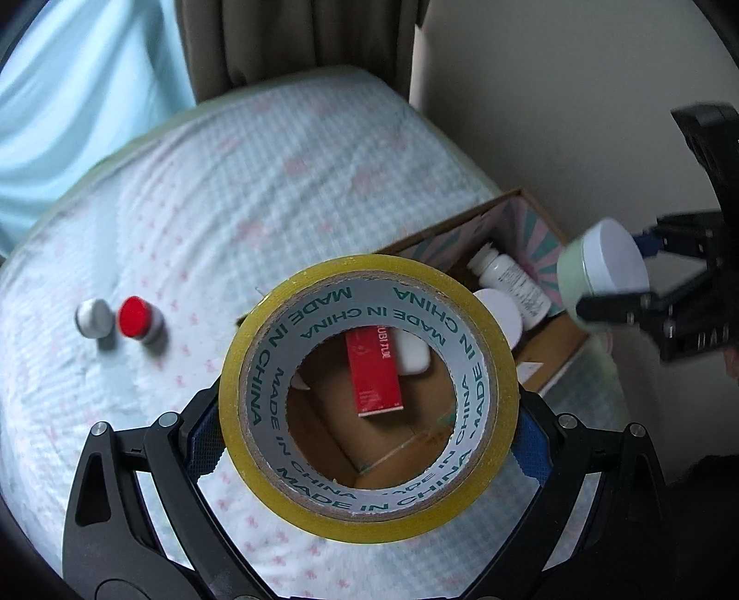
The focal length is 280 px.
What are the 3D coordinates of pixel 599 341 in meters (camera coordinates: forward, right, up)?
(0.314, 0.341, -0.082)

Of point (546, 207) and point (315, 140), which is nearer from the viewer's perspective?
point (315, 140)

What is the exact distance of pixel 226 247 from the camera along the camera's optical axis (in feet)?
1.084

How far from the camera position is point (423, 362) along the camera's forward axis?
10.98 inches

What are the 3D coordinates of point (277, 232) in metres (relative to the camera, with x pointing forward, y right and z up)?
(0.342, -0.115, 0.068)

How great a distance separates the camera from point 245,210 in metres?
0.352

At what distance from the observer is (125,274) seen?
305 mm

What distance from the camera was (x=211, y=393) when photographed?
8.3 cm

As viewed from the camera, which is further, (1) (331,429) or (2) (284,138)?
(2) (284,138)

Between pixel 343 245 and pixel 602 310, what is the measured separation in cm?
28.2

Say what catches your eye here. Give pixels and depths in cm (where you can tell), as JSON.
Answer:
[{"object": "open cardboard box", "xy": [530, 213], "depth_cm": 26.8}, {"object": "red-capped bottle", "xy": [136, 318], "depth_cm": 25.5}, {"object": "white-capped bottle", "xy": [94, 316]}, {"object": "checked bedspread", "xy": [276, 153], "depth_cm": 39.4}, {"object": "yellow tape roll", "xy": [489, 333], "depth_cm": 8.7}]

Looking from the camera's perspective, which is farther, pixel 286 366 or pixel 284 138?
pixel 284 138

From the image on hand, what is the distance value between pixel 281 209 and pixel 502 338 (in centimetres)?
33.4

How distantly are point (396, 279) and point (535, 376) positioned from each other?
0.648ft

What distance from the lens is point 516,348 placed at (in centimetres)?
29.5

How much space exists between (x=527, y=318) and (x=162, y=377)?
16.92 inches

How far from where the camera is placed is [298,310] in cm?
9.4

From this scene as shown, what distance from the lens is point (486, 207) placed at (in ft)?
0.867
